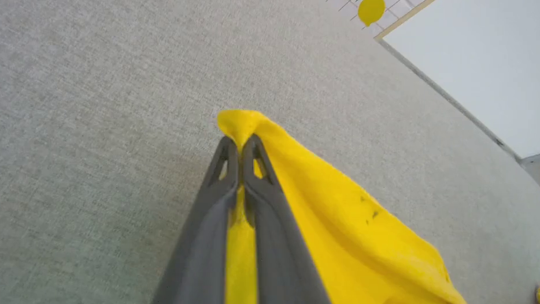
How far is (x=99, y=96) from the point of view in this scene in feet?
0.455

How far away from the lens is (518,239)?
0.407 m

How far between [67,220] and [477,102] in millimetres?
1570

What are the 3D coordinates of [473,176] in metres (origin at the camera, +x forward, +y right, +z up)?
(0.383, 0.250, -0.030)

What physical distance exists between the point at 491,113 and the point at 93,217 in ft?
5.364

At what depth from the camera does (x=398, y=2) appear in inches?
31.44

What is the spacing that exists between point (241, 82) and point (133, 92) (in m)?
0.076

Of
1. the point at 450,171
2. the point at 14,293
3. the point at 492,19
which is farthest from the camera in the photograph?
the point at 492,19

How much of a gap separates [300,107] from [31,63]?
177 mm

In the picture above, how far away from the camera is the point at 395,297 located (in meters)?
0.209

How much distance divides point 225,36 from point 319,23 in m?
0.139

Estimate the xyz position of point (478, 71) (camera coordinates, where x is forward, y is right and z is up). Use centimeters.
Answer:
(117.3, 81.4, 31.7)

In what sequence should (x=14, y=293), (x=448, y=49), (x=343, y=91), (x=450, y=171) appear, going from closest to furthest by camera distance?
(x=14, y=293) → (x=343, y=91) → (x=450, y=171) → (x=448, y=49)

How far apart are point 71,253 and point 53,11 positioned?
132 millimetres

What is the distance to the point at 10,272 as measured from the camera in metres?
0.103

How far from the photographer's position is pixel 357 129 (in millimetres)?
261

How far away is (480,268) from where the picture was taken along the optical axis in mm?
309

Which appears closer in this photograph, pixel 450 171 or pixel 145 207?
pixel 145 207

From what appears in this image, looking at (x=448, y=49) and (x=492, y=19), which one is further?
(x=448, y=49)

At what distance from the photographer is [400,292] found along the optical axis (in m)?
0.204

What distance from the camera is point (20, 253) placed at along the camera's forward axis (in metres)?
0.106

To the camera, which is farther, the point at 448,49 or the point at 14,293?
the point at 448,49

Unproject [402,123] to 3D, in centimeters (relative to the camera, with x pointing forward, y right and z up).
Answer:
(31.5, 13.8, 3.1)
